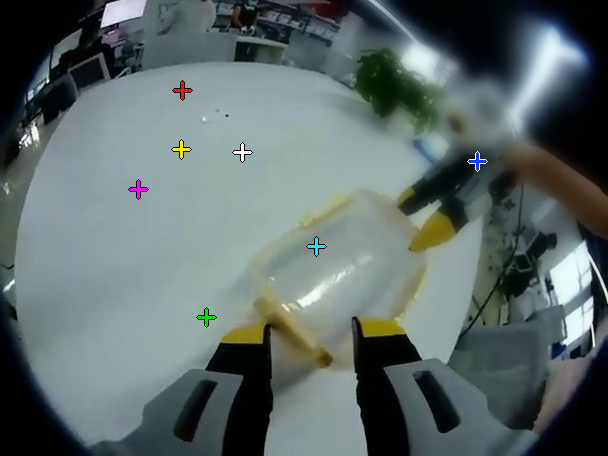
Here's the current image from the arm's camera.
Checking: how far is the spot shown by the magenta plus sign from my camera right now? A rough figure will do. 19 cm.
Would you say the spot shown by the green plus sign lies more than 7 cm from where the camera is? Yes.
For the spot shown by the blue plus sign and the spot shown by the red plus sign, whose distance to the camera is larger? Probably the spot shown by the red plus sign.
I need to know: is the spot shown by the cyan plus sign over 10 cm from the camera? Yes.
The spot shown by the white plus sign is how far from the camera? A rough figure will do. About 29 cm.
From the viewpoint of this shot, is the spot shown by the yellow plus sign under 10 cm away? No.
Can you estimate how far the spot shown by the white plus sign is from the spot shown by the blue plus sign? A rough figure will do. About 32 cm.
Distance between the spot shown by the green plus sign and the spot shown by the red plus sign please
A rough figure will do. They're about 54 cm apart.
